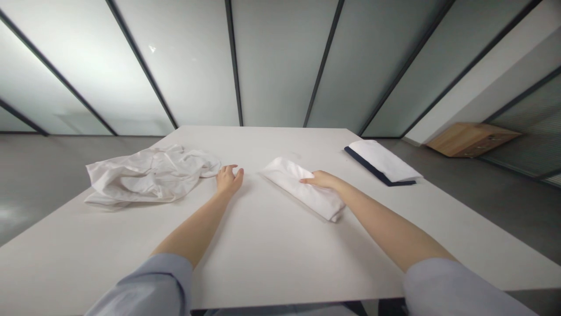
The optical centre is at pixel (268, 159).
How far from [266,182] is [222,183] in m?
0.151

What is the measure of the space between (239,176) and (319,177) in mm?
252

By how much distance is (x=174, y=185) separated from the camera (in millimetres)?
430

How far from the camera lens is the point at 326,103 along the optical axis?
6.384 ft

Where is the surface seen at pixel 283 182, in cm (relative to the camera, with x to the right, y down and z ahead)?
(5.1, 10.5, 46.3)

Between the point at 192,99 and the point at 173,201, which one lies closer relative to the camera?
the point at 173,201

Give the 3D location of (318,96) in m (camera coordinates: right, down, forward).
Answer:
(0.680, -1.127, 1.855)

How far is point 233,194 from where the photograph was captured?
408mm

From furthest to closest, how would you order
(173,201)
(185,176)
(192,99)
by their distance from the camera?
(192,99), (185,176), (173,201)

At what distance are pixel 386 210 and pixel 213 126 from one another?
0.929 meters

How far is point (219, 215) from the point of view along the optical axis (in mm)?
352

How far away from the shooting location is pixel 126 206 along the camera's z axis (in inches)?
15.43

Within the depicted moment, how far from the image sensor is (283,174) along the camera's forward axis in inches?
18.99

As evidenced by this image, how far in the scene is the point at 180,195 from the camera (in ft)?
1.373

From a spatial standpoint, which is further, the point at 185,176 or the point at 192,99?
the point at 192,99

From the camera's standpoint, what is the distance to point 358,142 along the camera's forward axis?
0.657m

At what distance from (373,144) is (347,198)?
452 mm

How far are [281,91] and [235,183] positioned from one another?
1.850 meters

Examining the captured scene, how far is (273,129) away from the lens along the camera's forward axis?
851 mm

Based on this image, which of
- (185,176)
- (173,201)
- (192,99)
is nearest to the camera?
(173,201)

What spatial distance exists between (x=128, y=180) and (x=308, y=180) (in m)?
0.532

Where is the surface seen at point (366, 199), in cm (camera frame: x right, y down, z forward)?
(23.2, 12.6, 32.1)
